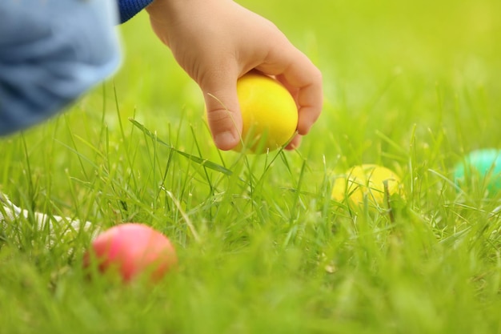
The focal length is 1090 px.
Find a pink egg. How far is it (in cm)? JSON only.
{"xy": [132, 251], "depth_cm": 64.0}
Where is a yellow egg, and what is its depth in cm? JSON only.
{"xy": [265, 113], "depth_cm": 73.1}
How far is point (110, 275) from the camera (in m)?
0.630
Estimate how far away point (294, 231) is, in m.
0.691
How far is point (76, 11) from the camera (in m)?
0.599
